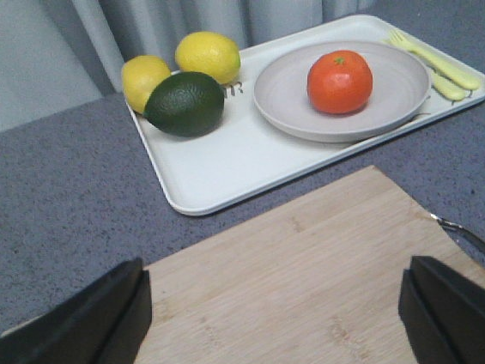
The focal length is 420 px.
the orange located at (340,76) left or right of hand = right
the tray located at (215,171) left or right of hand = left
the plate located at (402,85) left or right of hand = right
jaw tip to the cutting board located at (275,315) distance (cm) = 18
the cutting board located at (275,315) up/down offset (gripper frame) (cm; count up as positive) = -11
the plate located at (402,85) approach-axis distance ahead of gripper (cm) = 41
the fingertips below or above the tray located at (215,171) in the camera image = below
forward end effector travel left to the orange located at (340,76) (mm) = 347
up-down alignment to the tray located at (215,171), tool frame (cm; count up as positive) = -6
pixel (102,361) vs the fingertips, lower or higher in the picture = lower
